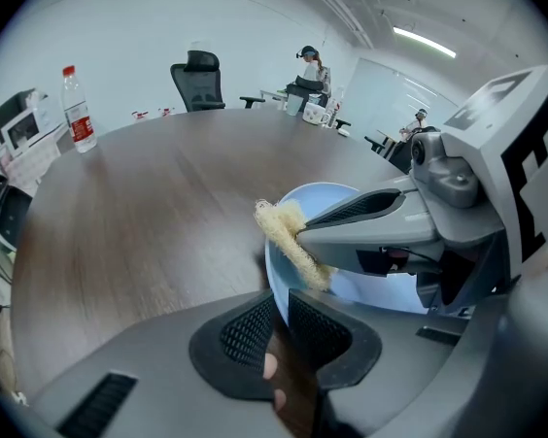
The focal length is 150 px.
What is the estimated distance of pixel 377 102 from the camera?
2.852 metres

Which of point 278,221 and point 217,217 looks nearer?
point 278,221

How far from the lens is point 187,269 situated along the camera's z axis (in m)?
0.127

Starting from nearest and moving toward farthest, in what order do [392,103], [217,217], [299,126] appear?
[217,217]
[299,126]
[392,103]

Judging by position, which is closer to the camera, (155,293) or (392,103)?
(155,293)

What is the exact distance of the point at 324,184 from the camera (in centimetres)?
21.3

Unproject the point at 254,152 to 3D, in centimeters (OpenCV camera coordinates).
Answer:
(-4.3, -14.3, 30.1)

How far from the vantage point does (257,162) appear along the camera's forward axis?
0.909ft

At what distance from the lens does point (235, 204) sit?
0.635 feet

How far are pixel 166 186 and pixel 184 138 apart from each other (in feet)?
0.610

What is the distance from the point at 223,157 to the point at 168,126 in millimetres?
260

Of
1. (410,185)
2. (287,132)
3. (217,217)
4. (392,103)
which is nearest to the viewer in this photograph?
(410,185)

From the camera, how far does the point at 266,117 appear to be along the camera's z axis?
1.817ft

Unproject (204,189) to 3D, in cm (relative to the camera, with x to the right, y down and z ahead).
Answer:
(-10.0, -4.2, 19.9)

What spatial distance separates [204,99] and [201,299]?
1603 mm

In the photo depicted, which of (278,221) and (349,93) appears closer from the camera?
(278,221)

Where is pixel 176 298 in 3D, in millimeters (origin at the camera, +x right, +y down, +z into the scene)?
(-86, 70, 107)

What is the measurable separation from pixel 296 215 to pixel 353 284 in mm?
106

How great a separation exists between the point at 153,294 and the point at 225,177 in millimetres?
186

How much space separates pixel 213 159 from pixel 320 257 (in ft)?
0.821

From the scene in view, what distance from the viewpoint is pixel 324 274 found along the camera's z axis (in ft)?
0.394

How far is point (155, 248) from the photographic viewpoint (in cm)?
13.1

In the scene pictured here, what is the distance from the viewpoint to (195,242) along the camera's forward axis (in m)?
0.147
